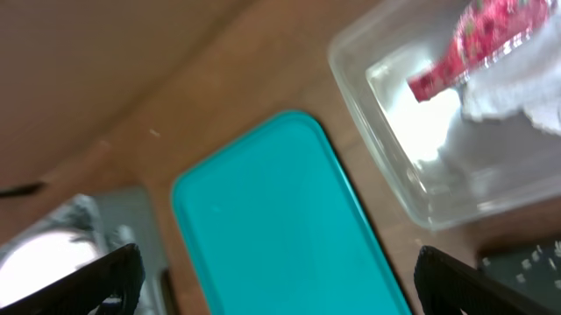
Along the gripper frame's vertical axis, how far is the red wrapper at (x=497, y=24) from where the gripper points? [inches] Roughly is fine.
3 in up.
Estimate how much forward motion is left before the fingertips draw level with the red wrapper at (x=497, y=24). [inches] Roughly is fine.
8 in.
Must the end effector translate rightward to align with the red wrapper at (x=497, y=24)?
Yes.
